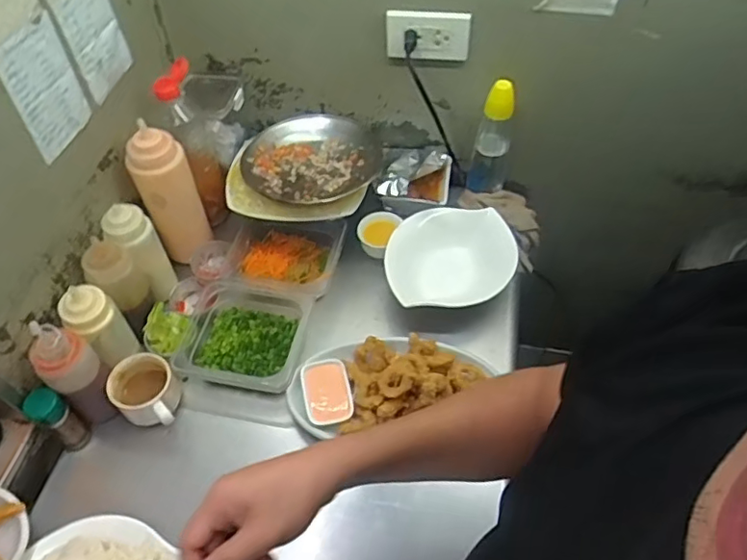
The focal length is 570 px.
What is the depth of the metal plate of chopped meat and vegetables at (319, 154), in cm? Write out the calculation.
Edge pixels: (240, 159), (383, 159)
Physical size ≈ 23.1 cm
Size in the image = 383 - 240 = 143 px
Depth = focal length * physical size / size in the image = 570 * 23.1 / 143 = 92.1 cm
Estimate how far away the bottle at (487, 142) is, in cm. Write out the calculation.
Edge pixels: (503, 78), (482, 192)
Physical size ≈ 19.1 cm
Size in the image = sqrt((503 - 482)^2 + (192 - 78)^2) = 116 px
Depth = focal length * physical size / size in the image = 570 * 19.1 / 116 = 93.9 cm
